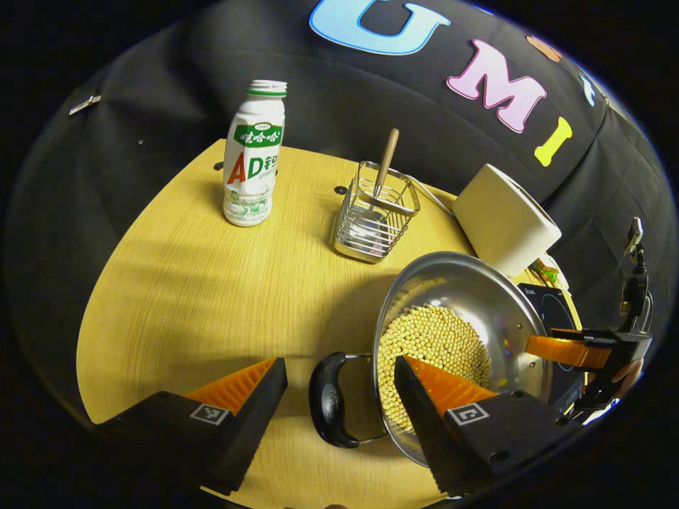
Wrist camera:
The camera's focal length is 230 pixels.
The z-distance from the camera to the table at <206, 283> is 20.0 cm.
In terms of distance to the camera, between the spot at <205, 266> and the white toaster at <503, 216> the larger belongs to the white toaster at <503, 216>.
A string stretched from the table at <206, 283> to the white toaster at <503, 216> would measure 46.8 cm.
